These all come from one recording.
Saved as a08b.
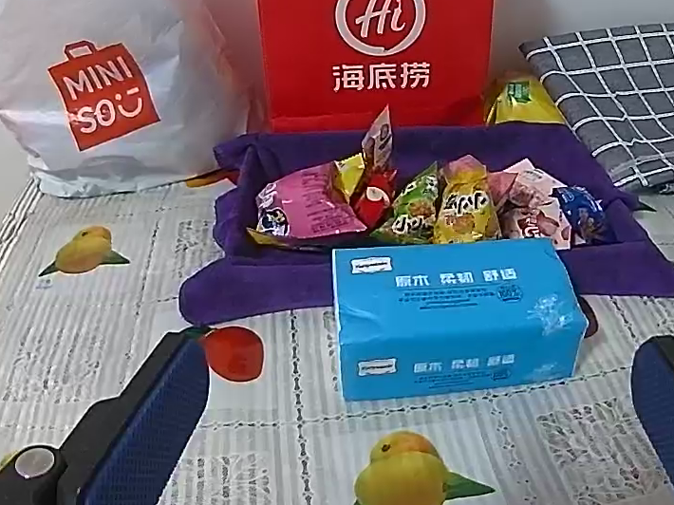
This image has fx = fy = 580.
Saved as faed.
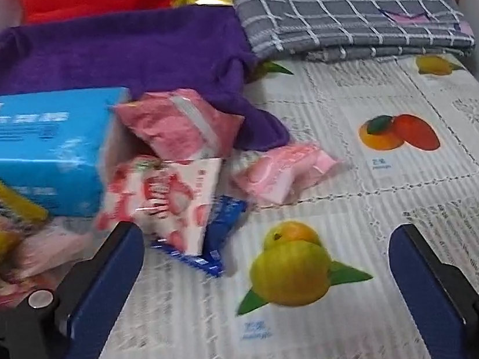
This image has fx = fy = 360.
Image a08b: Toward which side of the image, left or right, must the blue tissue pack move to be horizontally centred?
left
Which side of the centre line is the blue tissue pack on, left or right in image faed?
left
